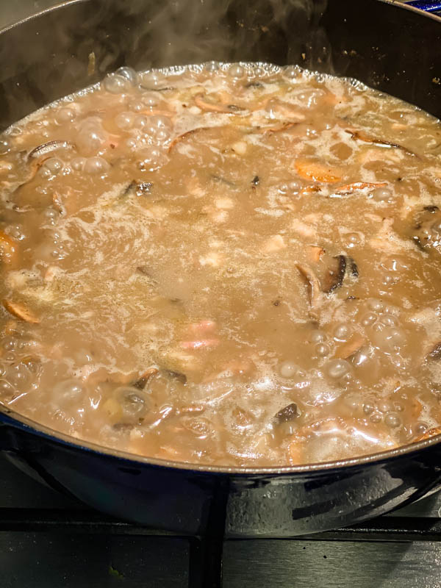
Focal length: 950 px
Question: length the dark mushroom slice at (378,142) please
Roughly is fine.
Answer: 5 centimeters

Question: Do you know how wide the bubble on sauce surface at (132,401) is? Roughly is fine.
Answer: 2 centimeters

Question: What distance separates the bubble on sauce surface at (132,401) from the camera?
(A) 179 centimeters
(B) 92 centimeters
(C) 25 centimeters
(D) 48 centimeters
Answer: D

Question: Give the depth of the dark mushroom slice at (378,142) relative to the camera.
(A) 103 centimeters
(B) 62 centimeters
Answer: B

